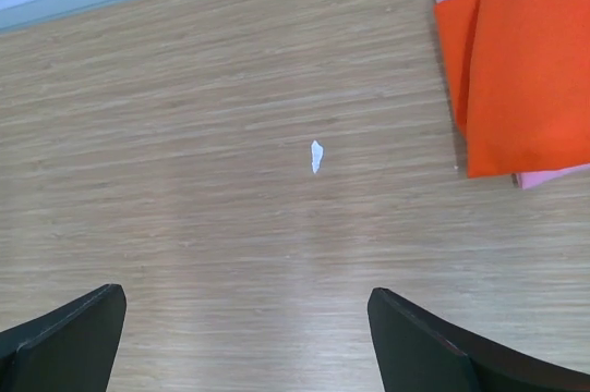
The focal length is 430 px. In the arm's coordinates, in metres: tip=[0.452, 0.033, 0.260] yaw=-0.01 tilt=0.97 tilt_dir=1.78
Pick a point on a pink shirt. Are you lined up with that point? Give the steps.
Pink shirt: at (530, 180)
Where the gripper would land if lowered vertically: (331, 280)
Offset right in the picture ≈ 0.154 m
Offset up in the picture ≈ 0.079 m
Picture right, in the arm's axes = (cos(yaw), sin(yaw)) = (cos(-0.01), sin(-0.01)) = (1.000, -0.010)
Picture up, in the arm's axes = (-sin(yaw), cos(yaw)) = (0.010, 1.000)
Move = offset right · picture right + offset up · picture up = 0.154 · (1.000, -0.010) + 0.079 · (0.010, 1.000) = (0.155, 0.077) m
Target = tip + move = (0.452, 0.033) + (0.155, 0.077) = (0.607, 0.110) m
Distance to move = √(0.155² + 0.077²) = 0.173 m
Lined up (within 0.02 m)? 0.173 ≥ 0.02, so no
